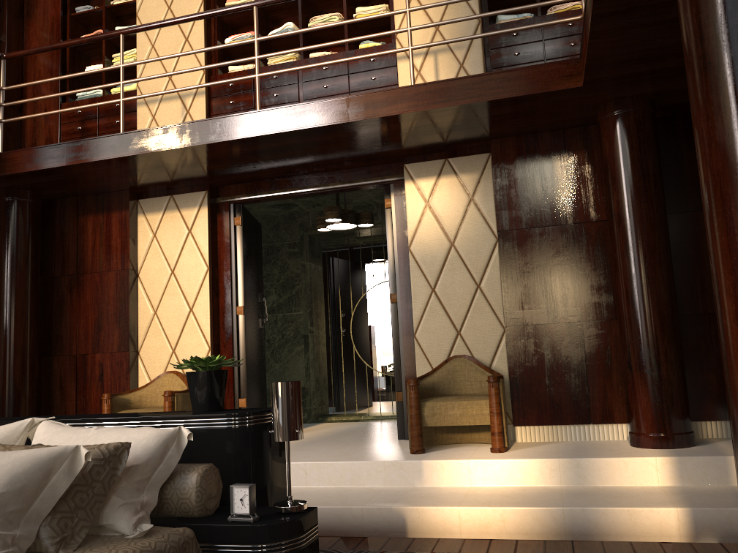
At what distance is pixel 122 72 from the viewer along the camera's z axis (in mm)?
4309

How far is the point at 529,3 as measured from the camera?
186 inches

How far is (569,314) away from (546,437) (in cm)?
75

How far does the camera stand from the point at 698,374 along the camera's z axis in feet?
12.3

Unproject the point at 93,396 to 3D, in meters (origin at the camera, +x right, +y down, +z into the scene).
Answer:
(-2.03, 0.89, 4.78)

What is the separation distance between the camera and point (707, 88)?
1545 mm

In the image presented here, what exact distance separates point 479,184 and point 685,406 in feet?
5.97

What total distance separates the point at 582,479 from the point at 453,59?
2814 mm

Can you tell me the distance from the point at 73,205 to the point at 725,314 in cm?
474

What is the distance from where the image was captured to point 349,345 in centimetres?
640

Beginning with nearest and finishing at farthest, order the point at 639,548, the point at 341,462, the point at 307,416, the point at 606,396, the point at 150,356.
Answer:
the point at 639,548 → the point at 341,462 → the point at 606,396 → the point at 150,356 → the point at 307,416

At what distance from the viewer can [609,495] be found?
2.99 metres

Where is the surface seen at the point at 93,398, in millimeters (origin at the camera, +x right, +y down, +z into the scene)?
(-2032, 897, 4782)

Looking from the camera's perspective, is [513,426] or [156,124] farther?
[156,124]

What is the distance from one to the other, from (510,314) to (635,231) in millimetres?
901

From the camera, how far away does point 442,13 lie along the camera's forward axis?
4.50m

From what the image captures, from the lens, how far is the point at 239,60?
4075 millimetres

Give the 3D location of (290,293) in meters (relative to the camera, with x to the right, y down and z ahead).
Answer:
(-0.76, 0.17, 6.28)

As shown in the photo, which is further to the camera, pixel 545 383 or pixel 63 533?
pixel 545 383

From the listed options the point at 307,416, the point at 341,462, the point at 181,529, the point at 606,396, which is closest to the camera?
the point at 181,529

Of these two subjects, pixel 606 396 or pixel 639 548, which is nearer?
pixel 639 548

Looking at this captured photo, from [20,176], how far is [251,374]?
7.02 feet

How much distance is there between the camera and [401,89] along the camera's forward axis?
3727 mm
